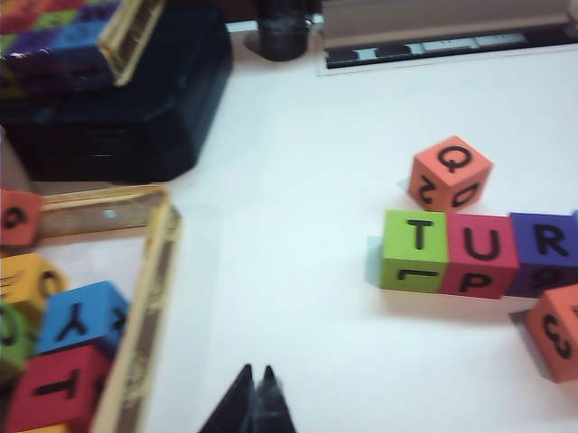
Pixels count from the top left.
Prompt: Edge to edge, how wide is the lime green block at column 414, row 254?
A) 5cm
B) 3cm
Response: A

